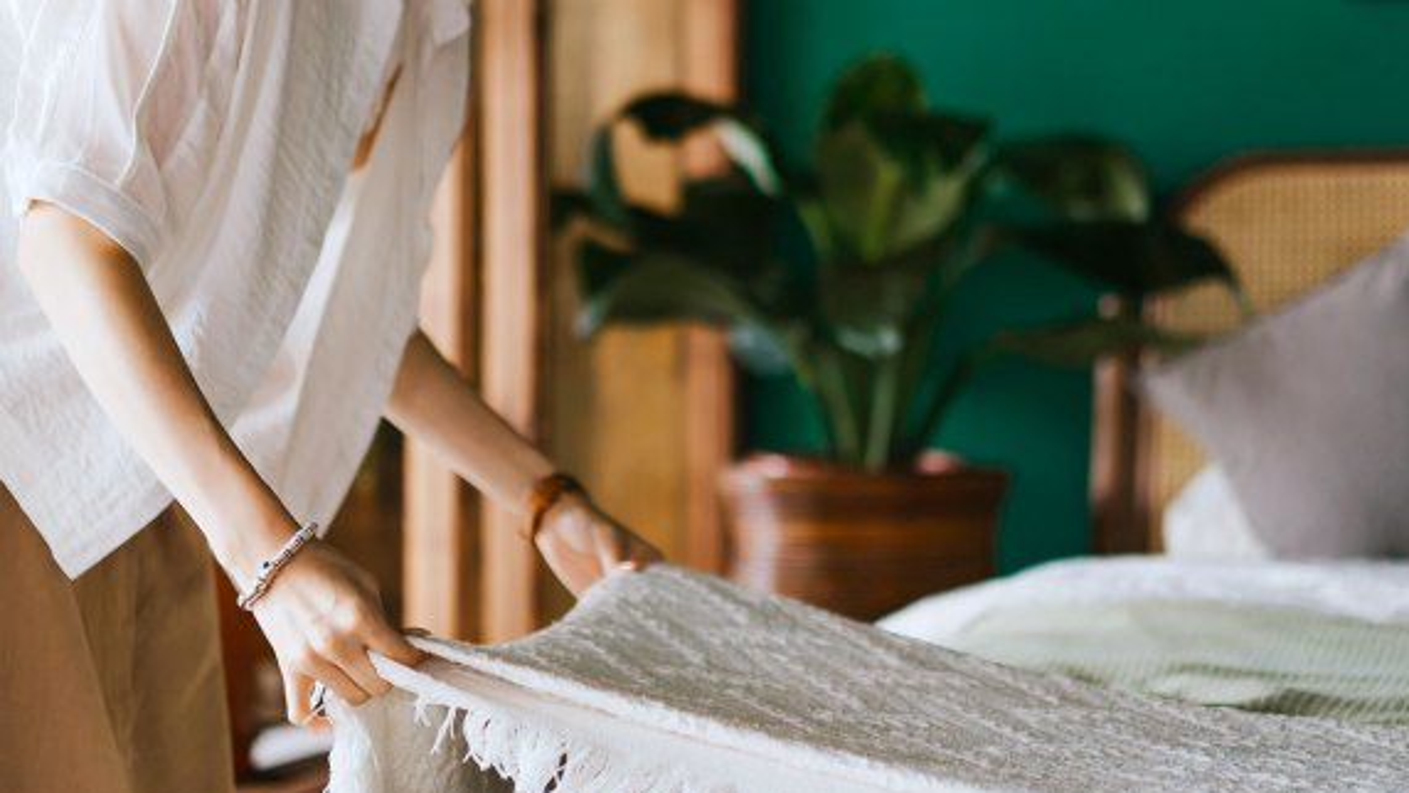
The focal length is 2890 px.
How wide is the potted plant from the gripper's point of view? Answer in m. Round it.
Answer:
0.7 m or so.
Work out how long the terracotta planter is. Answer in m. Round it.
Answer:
Best guess, 0.3 m.
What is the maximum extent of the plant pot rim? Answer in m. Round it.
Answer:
Maybe 0.3 m.
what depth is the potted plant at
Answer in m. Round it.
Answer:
2.9 m or so.
